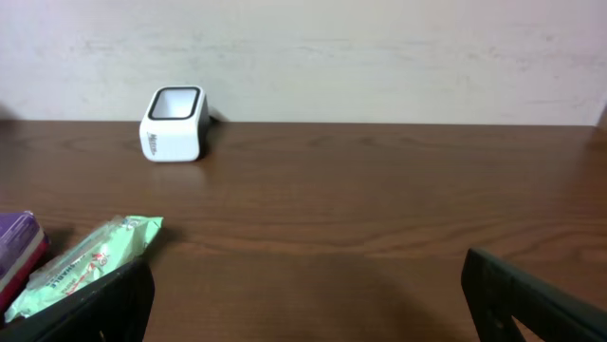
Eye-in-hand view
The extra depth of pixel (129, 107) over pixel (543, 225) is 25.9 cm.
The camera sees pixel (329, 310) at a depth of 26.3 cm.
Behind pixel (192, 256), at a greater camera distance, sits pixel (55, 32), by 22.8 cm.
